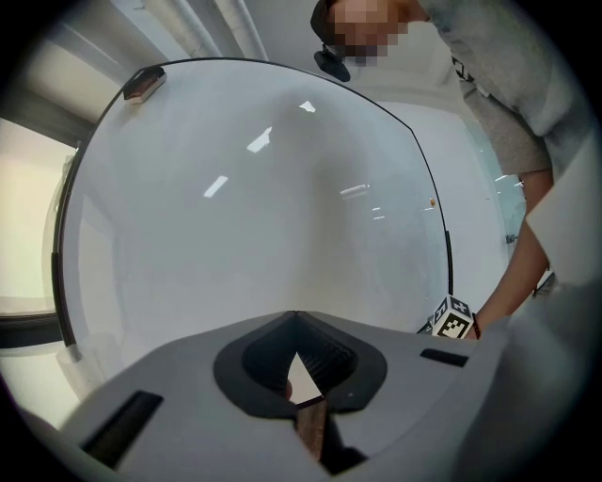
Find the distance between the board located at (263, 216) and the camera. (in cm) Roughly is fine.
roughly 21 cm

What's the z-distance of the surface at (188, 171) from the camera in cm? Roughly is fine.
roughly 18 cm

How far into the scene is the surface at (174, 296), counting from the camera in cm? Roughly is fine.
roughly 16 cm

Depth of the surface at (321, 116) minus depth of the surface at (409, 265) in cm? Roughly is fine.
roughly -7 cm

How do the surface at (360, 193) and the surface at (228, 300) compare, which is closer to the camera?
the surface at (228, 300)

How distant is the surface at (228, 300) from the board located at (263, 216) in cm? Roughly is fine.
roughly 14 cm

